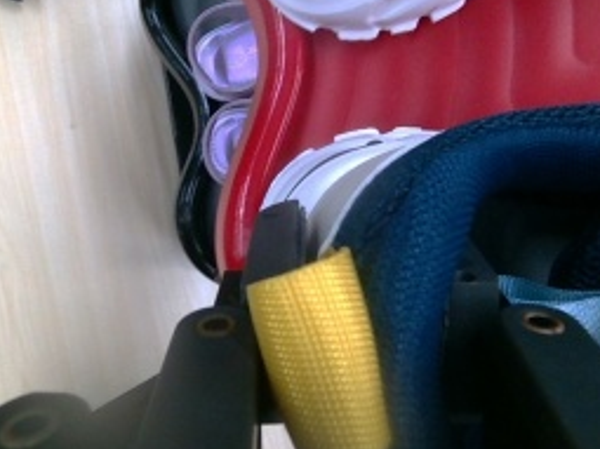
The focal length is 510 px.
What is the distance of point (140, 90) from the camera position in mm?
469

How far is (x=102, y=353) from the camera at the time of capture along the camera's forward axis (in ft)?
1.555

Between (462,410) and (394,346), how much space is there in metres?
0.015

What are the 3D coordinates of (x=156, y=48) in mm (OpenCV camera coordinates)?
(-107, -131, 377)

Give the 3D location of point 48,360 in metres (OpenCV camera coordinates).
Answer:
(-0.226, 0.122, 0.461)

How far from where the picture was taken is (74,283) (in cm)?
46.3

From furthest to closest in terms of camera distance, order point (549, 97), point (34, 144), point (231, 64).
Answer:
point (34, 144) → point (231, 64) → point (549, 97)

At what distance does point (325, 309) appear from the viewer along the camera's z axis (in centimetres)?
7.5

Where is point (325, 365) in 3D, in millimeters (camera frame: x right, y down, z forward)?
(4, 20, 73)

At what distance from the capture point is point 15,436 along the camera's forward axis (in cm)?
5.9

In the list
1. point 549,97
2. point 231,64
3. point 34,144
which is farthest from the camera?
point 34,144

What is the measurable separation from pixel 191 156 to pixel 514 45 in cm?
26.0

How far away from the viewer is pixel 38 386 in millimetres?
460

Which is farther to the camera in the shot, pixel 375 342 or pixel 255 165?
pixel 255 165

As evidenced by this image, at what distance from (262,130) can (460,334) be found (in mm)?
125

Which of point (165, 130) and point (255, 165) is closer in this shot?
point (255, 165)

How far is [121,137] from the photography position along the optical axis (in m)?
0.467

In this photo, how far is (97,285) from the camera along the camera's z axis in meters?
0.469

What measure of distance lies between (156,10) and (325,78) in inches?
9.34

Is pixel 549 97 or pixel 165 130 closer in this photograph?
pixel 549 97

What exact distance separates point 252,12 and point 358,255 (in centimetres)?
13.7

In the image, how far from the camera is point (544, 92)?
0.584ft

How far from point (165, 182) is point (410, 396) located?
0.435m
